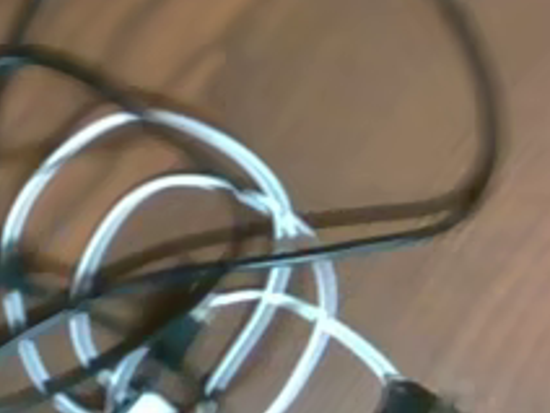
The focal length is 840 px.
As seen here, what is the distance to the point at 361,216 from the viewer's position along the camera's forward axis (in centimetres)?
33.2

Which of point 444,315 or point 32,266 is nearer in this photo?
point 32,266

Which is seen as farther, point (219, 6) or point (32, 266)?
point (219, 6)

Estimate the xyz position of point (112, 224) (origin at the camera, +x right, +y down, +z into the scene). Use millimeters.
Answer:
(-61, 7, 315)

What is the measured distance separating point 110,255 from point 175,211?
3.0 cm

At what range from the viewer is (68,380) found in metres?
0.304

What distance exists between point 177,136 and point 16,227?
0.071m

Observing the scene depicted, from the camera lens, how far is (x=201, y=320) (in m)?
0.317

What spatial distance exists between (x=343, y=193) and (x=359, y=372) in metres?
0.066

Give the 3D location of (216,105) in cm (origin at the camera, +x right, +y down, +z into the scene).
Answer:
(-2.3, -3.9, 32.7)

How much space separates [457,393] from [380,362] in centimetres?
2.9

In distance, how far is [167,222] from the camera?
31.9 centimetres

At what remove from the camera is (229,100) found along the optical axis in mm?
328

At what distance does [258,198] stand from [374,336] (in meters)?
0.065

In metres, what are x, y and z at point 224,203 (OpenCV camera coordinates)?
(-0.020, -0.001, 0.324)

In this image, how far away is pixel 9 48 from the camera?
31.4 centimetres

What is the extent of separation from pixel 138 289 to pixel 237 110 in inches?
3.07

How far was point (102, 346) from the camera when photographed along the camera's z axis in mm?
310

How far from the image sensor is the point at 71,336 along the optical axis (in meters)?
0.308

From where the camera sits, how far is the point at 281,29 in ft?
1.098
